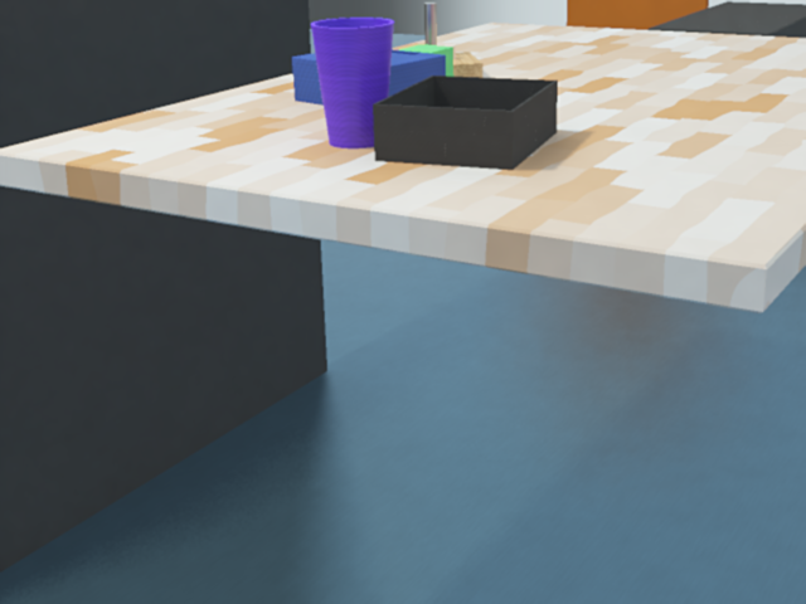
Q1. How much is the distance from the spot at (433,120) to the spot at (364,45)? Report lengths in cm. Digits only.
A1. 9.2

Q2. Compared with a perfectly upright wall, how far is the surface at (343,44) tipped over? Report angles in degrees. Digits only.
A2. 6

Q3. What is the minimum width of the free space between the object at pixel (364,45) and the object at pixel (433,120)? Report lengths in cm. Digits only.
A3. 1.2

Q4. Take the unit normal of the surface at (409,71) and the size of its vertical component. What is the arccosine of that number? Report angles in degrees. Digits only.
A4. 90

